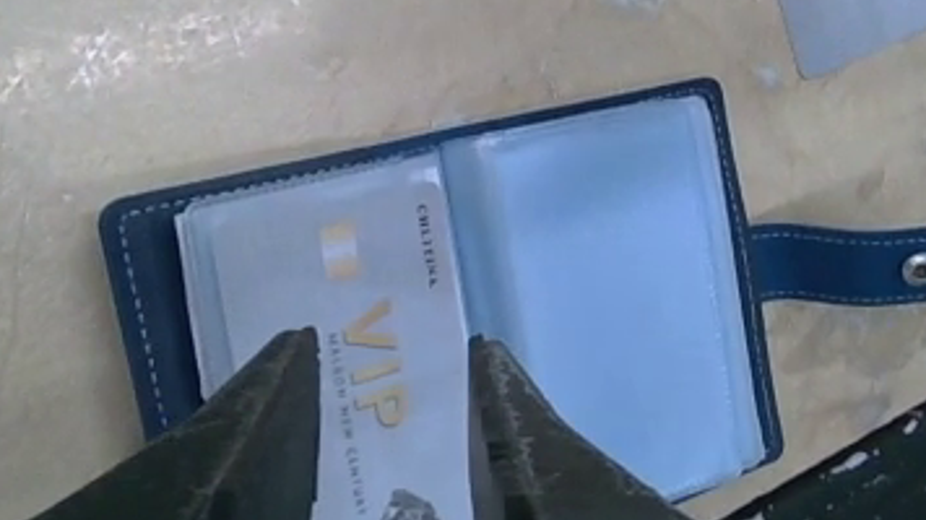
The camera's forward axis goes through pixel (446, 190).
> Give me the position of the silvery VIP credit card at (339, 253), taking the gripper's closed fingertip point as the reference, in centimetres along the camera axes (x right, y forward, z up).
[-1.4, 6.3, 1.1]
